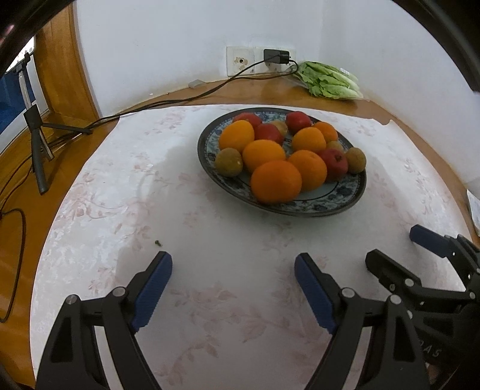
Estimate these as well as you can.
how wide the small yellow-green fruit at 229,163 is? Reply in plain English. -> The width of the small yellow-green fruit at 229,163 is 0.9 inches.
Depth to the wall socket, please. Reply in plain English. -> Measured from the camera, the wall socket is 14.4 inches away.
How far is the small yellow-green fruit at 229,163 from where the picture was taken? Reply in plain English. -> The small yellow-green fruit at 229,163 sits 5.5 inches from the camera.
